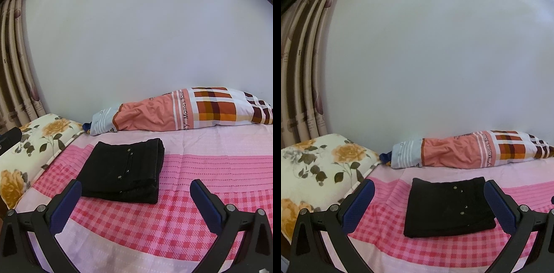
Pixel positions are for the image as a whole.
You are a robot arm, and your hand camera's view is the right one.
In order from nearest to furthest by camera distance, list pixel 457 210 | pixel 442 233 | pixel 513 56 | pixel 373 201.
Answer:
1. pixel 442 233
2. pixel 457 210
3. pixel 373 201
4. pixel 513 56

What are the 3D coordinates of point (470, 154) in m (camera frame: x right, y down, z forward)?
(0.241, 0.083, 0.551)

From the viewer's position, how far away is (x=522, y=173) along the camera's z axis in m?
0.428

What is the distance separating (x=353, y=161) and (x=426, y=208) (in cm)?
37.2

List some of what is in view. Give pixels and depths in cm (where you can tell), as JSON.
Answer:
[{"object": "long patchwork bolster", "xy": [470, 150], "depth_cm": 55.9}, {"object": "floral pillow", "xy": [313, 166]}, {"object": "bed", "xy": [533, 185], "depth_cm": 34.5}]

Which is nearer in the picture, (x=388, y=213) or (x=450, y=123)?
(x=388, y=213)

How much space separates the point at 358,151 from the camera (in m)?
0.586

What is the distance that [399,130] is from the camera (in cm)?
73.7

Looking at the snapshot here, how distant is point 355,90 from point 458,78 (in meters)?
0.603

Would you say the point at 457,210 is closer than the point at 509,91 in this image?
Yes

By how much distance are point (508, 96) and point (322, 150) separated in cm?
98.7

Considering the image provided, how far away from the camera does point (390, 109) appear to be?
706mm

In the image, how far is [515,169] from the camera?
474mm

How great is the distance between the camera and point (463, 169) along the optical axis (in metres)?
0.548

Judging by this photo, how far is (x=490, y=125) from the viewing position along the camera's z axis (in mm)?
630

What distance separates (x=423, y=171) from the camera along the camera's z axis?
0.564 metres

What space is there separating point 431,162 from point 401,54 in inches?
22.81

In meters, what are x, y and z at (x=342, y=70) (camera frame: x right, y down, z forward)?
(-0.502, -0.432, 0.670)
